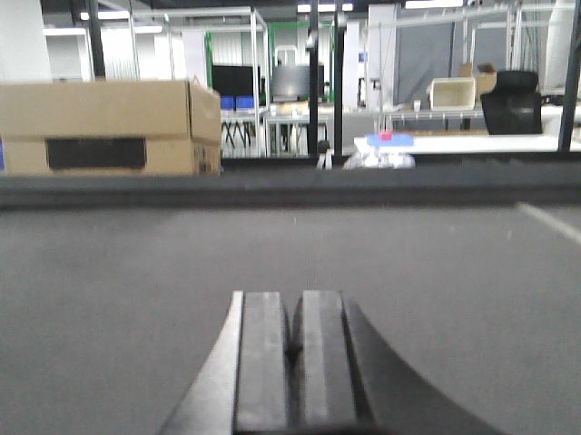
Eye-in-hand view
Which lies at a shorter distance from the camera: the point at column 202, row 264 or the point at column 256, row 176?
the point at column 202, row 264
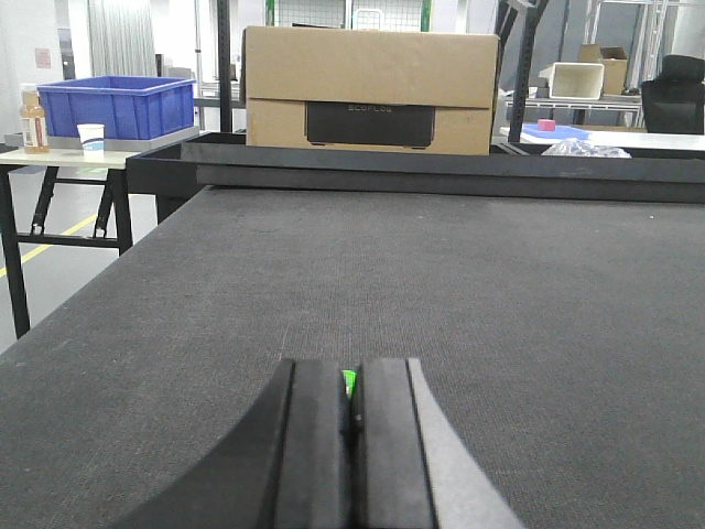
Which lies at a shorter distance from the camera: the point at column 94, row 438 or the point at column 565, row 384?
the point at column 94, row 438
